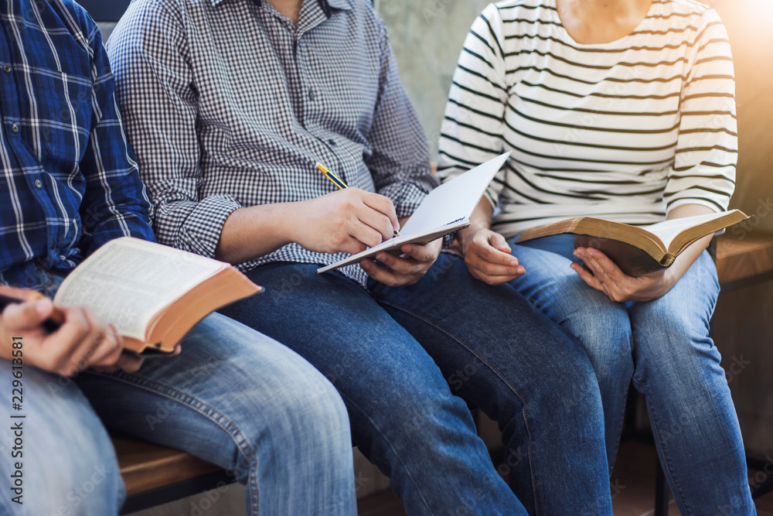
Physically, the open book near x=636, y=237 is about 26.4 centimetres in length.
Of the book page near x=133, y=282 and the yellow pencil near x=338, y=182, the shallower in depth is the book page.
